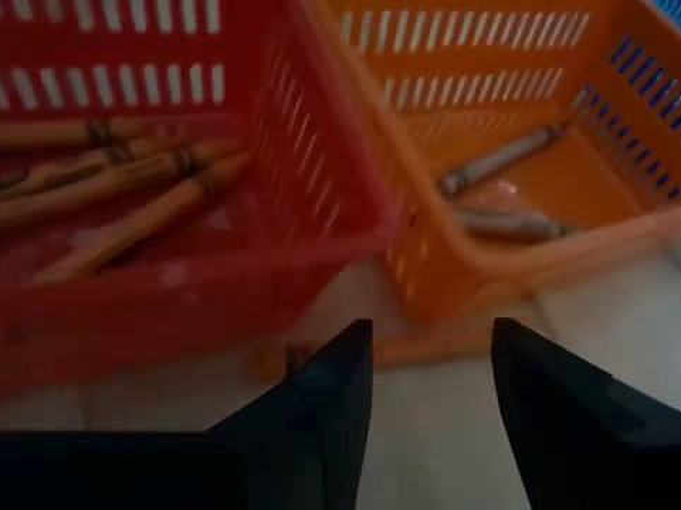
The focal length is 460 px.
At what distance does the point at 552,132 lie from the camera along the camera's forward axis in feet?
0.649

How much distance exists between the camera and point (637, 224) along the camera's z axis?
0.345ft

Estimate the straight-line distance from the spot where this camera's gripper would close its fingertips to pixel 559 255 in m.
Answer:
0.034

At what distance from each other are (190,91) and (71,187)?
0.050 m

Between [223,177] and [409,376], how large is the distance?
86 mm

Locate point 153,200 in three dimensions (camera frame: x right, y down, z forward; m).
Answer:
(-0.057, -0.017, 0.147)

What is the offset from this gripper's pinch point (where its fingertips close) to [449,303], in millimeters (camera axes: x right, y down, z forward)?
(6, -6, 8)

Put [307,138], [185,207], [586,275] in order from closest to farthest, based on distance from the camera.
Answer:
[307,138] → [185,207] → [586,275]

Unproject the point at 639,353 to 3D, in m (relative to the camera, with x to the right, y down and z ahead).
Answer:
(0.105, 0.035, 0.151)

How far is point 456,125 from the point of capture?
0.196 metres

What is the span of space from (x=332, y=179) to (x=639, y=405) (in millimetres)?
78

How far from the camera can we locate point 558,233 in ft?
0.548

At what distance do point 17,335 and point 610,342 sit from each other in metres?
0.165

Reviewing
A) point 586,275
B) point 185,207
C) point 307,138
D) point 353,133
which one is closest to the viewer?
point 353,133

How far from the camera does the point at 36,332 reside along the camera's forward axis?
3.31 inches

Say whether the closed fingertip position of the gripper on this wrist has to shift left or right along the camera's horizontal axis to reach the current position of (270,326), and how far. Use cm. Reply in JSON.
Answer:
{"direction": "left", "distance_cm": 4.0}

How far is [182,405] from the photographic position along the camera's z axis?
119mm

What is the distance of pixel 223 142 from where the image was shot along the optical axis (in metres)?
0.163

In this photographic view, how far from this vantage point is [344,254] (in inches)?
3.42

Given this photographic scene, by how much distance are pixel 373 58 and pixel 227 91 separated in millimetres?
52

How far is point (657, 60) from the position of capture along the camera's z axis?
0.177 m

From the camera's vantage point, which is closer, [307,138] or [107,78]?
[307,138]

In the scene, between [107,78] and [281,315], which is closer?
[281,315]

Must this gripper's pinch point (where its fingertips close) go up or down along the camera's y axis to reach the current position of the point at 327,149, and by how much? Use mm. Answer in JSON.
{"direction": "up", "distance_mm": 45}

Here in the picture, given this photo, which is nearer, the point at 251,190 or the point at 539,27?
the point at 251,190

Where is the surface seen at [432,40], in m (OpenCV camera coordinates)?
(0.034, -0.080, 0.168)
